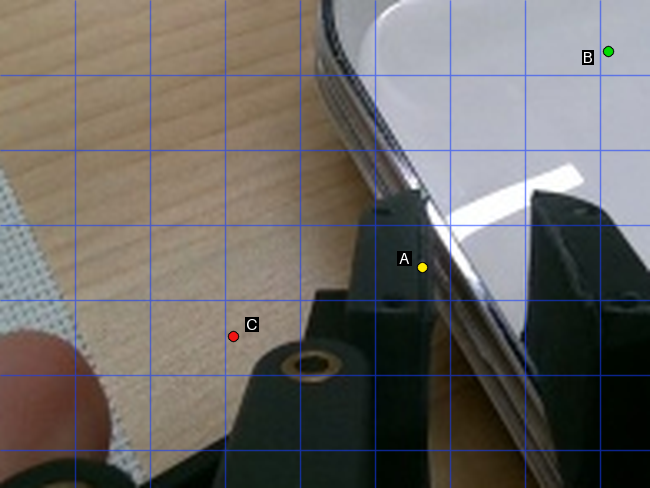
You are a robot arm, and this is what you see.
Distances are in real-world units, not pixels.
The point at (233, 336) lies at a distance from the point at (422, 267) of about 6 cm.
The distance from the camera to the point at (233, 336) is 13 cm.
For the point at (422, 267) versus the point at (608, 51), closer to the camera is the point at (422, 267).
